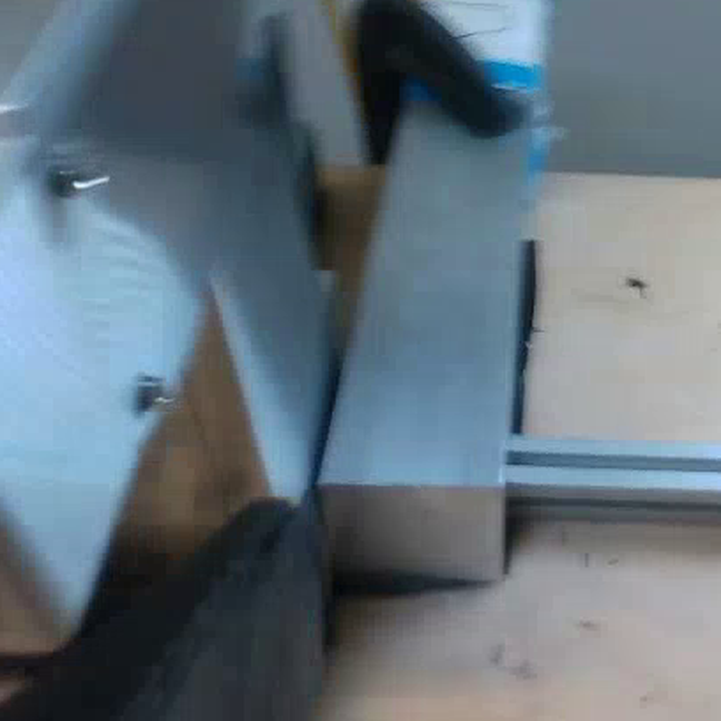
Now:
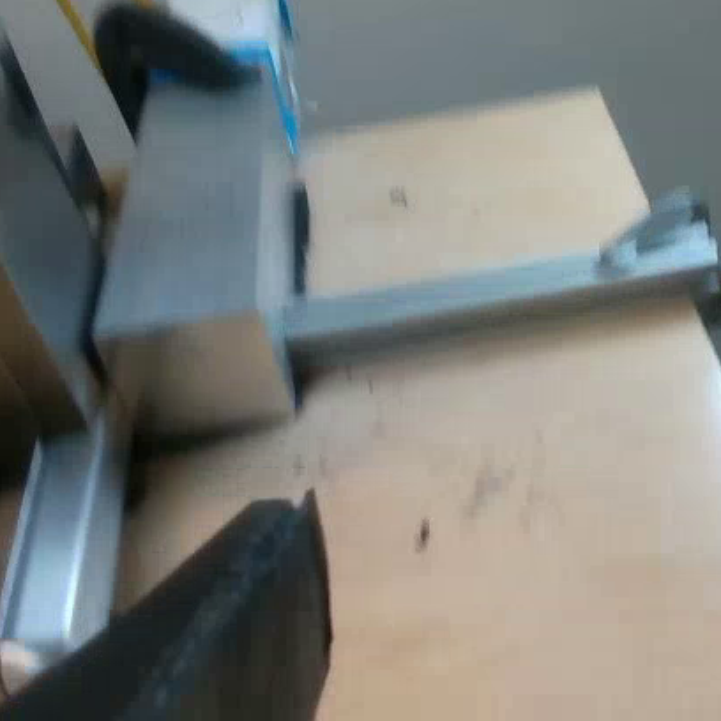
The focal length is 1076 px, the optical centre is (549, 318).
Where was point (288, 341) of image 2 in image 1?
[508, 491]
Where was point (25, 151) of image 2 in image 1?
[288, 262]
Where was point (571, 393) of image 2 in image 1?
out of view
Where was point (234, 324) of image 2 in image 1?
[469, 495]
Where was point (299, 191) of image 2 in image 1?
[528, 245]
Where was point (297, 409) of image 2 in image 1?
[505, 572]
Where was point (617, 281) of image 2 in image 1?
out of view
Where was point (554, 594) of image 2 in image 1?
out of view
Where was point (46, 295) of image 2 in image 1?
[283, 446]
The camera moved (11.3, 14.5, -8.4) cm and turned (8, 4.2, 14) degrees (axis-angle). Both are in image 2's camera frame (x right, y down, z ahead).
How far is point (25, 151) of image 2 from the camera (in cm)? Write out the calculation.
In image 1: (288, 262)
Lens distortion: small
With the camera's turn undone = (288, 262) rotated by (-8, -4.2, -14) degrees = (214, 488)
Shift in y = 488 - 151 = 337 px
Pixels from centre = 488 - 318 = 170 px
Depth = (focal length * move down - pixels from centre * move ahead) / shift = (1076 * 14.5 - 170 * (-8.4)) / 337 = (15602 - (-1428)) / 337 = 17030 / 337 = 50.5 cm
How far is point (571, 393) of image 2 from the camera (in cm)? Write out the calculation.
In image 1: out of view, so can't triangulate
Estimated depth ~ 56.2 cm
